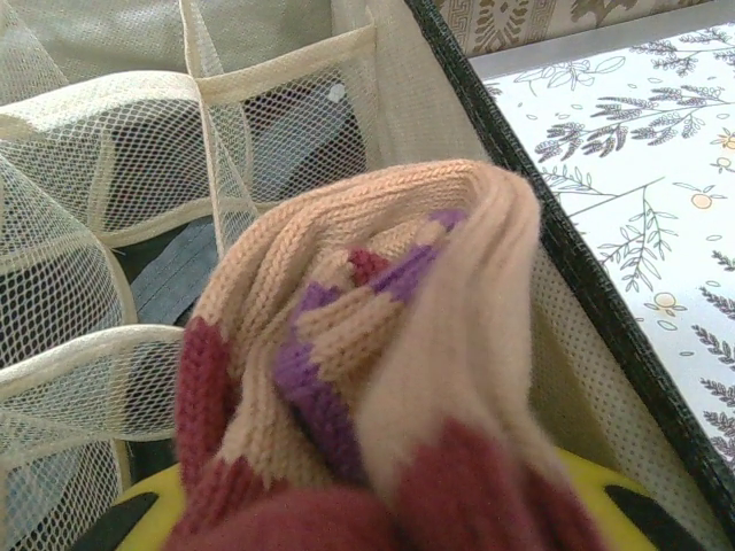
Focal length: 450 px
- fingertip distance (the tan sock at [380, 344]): 3 centimeters.
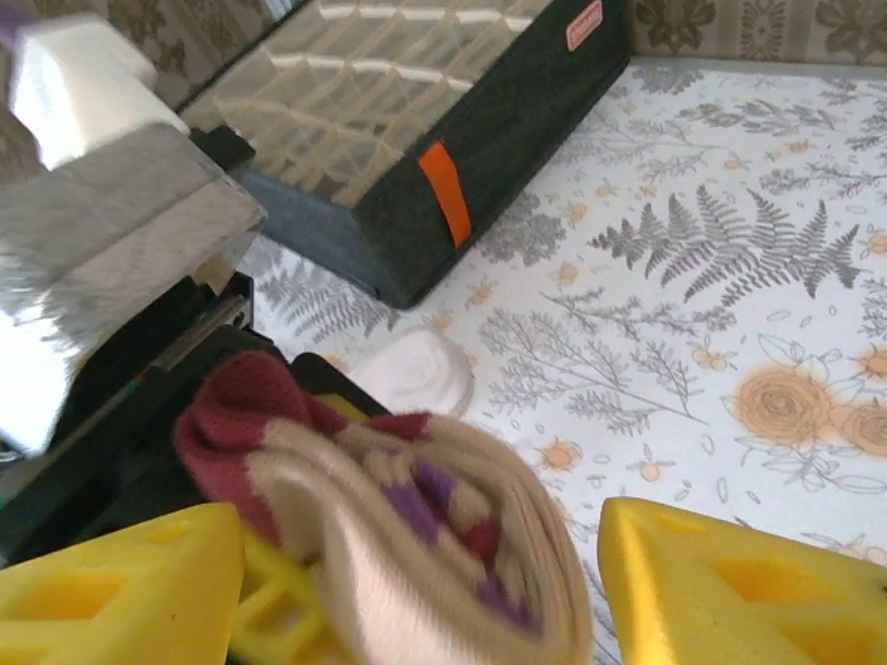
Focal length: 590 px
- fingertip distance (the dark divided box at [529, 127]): 40 centimeters.
